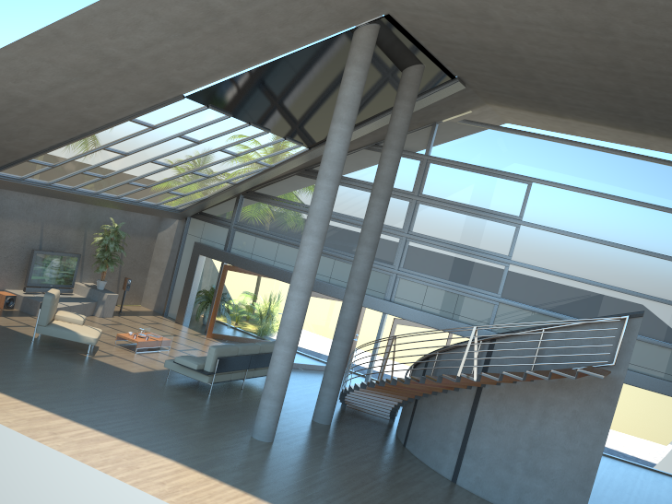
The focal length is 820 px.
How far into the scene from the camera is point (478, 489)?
1337cm

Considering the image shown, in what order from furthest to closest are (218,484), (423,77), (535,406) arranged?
(423,77)
(535,406)
(218,484)

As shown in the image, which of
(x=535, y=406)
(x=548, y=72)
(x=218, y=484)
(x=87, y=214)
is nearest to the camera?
(x=218, y=484)

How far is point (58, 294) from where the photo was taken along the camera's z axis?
16340mm

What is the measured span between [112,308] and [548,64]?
481 inches

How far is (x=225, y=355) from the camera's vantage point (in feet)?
51.2

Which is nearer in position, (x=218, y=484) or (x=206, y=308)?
(x=218, y=484)

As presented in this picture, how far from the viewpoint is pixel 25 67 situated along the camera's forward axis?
39.5ft

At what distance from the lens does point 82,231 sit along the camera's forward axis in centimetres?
2052

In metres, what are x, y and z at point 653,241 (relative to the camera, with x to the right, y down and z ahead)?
(6.67, -0.21, 17.46)

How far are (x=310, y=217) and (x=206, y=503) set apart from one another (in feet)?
16.4

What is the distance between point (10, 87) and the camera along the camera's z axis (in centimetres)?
1258

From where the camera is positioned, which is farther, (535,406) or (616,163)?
(616,163)

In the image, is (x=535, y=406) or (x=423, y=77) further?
(x=423, y=77)

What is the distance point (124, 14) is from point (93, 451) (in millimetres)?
5926

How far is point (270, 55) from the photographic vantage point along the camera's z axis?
44.2 feet

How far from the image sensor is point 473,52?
14106mm

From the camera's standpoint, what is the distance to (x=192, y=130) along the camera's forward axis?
16.0 metres

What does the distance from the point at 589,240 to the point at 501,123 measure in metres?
4.06

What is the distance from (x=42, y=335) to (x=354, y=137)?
797 centimetres

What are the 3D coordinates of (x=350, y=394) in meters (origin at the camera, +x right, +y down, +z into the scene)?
(0.29, 2.81, 16.00)

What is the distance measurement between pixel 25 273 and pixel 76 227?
182 cm

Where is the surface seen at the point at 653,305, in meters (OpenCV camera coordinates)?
(6.68, 1.13, 17.43)
